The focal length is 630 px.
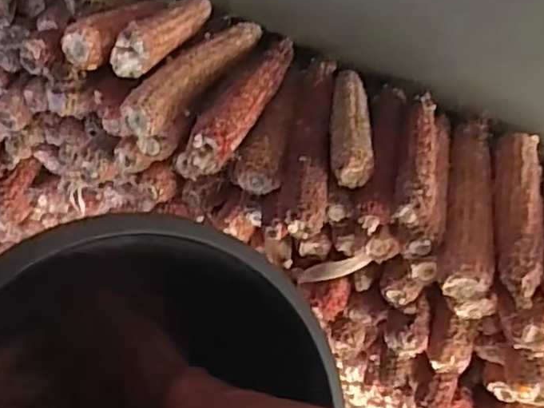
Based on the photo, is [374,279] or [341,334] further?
[341,334]

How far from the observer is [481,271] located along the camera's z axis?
0.394m

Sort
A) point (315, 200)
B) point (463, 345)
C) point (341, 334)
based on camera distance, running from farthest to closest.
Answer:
point (341, 334), point (463, 345), point (315, 200)

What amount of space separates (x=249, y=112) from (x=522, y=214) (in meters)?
0.185

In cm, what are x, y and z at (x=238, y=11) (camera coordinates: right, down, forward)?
(-2.9, -15.8, 52.2)

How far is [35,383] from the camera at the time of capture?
1.483 ft

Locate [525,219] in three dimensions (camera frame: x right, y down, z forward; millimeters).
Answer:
(155, 10, 413)

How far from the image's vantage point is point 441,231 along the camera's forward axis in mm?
420

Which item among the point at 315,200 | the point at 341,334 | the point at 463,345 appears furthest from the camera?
the point at 341,334

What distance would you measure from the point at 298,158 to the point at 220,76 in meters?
0.101

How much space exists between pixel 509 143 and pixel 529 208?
8.3 centimetres

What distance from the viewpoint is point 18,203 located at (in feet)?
2.149

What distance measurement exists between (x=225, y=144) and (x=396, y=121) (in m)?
0.146

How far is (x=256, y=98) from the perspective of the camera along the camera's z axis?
436 mm

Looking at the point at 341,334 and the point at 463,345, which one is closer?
the point at 463,345

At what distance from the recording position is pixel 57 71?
1.402 ft

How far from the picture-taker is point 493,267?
0.399 m

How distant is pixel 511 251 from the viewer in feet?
1.289

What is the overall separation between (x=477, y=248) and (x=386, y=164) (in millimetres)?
78

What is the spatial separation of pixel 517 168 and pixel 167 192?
261 millimetres

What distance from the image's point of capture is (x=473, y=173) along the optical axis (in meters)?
0.457

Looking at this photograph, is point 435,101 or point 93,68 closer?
point 93,68

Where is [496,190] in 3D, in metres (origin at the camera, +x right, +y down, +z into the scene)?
(0.153, -0.009, 0.457)
